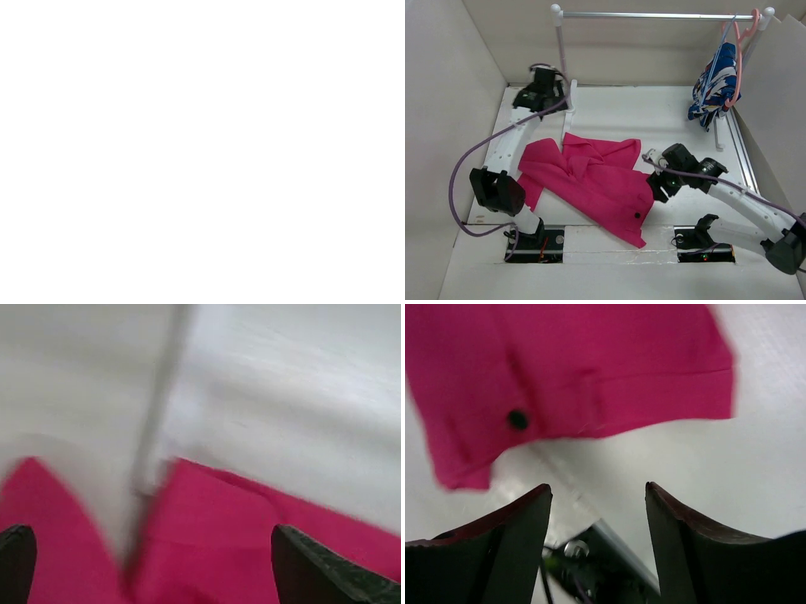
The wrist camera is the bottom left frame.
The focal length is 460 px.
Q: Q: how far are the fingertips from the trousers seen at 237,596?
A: 8.9 inches.
